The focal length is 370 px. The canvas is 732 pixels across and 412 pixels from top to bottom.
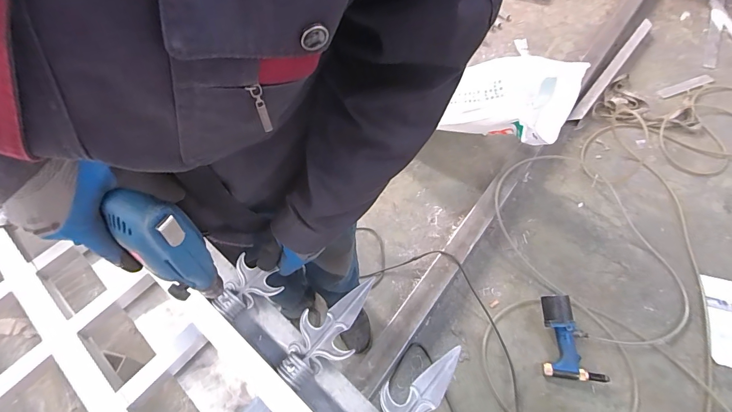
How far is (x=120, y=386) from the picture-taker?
0.447 metres

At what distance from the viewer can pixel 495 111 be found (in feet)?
4.020

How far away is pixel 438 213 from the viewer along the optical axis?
136.7 cm

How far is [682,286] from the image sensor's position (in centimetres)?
117.0

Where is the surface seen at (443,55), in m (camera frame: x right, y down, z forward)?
(0.059, -0.115, 0.282)

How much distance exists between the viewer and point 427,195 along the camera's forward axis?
141.1 centimetres

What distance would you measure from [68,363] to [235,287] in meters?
0.213

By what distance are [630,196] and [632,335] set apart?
0.533 metres

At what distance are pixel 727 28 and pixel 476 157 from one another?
54.27 inches

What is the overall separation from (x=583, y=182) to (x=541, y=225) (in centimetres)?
27.2

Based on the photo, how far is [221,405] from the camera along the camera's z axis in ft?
1.513

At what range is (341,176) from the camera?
1.371ft

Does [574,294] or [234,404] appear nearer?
[234,404]

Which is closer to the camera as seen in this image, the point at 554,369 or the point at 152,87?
the point at 152,87

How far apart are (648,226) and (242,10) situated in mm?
1549

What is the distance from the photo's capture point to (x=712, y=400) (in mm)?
1013

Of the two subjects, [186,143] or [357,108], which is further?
[357,108]

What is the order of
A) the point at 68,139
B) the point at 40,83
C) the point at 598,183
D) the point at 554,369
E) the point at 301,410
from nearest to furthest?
the point at 40,83 → the point at 68,139 → the point at 301,410 → the point at 554,369 → the point at 598,183

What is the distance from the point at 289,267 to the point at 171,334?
0.181 metres

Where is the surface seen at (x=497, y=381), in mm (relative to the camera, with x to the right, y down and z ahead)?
(382, 508, 1071)

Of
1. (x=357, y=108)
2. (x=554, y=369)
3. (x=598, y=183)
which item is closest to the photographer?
(x=357, y=108)

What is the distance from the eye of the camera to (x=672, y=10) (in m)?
1.847

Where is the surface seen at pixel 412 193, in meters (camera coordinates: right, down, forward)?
(0.179, -0.049, 1.419)
